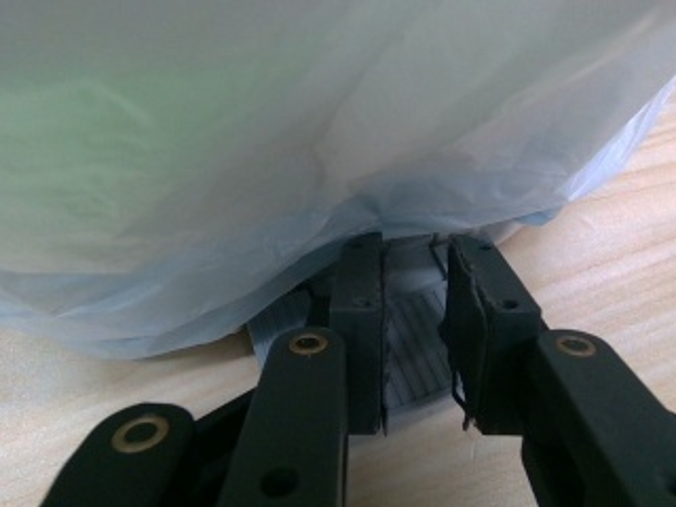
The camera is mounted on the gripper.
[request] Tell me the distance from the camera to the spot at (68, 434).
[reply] about 112 mm
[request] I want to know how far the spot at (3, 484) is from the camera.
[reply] about 106 mm
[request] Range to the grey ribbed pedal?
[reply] about 104 mm
